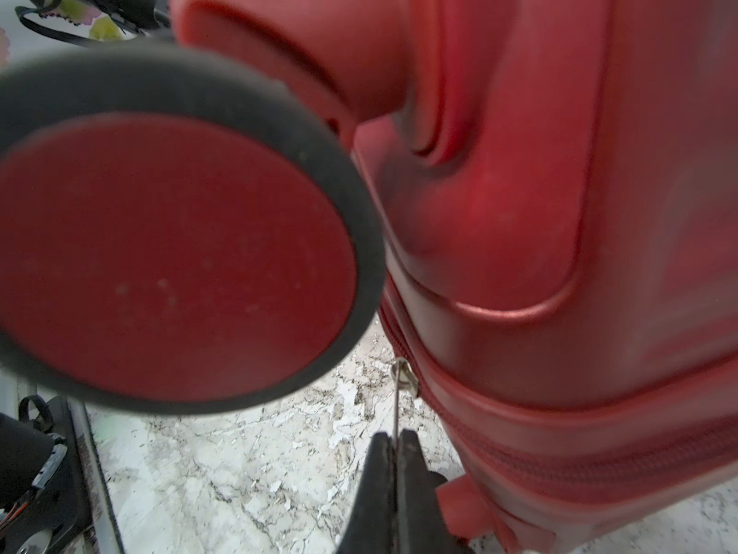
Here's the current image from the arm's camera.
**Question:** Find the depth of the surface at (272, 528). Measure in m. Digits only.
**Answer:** 0.219

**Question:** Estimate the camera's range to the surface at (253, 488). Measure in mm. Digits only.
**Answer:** 244

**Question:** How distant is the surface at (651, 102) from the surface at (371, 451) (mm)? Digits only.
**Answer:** 89

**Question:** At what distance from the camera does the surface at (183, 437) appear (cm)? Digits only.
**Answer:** 29.9

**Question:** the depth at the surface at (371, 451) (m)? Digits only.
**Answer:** 0.086

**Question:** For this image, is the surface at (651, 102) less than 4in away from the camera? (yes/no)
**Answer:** yes

